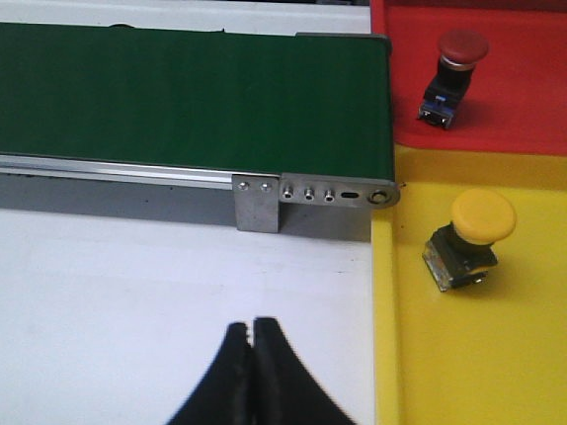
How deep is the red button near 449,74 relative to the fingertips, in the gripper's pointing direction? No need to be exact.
317mm
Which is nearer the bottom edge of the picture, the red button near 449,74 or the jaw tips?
the jaw tips
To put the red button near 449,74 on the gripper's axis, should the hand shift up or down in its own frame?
up
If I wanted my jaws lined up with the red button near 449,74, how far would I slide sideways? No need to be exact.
158mm to the right
